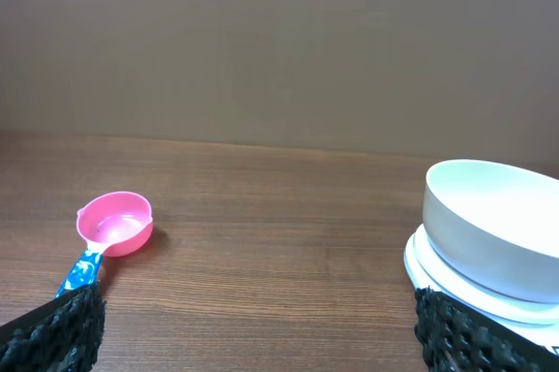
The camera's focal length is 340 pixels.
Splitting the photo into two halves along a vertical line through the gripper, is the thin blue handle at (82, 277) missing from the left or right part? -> right
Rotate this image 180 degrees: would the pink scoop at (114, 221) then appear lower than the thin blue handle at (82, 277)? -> yes
